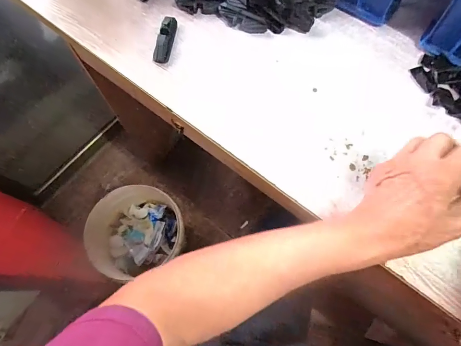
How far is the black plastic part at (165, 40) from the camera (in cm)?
43.5
